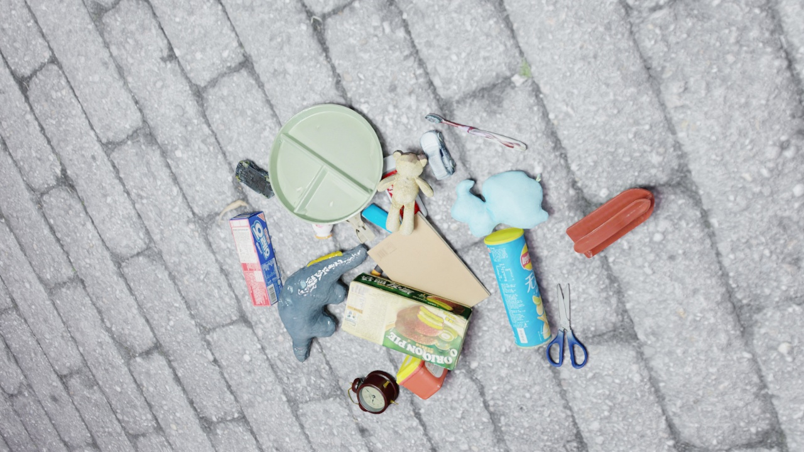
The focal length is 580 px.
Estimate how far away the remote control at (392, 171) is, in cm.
109.3
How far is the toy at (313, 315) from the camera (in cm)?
123.2
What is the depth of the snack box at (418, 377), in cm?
116.6
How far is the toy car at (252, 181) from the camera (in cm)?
120.9
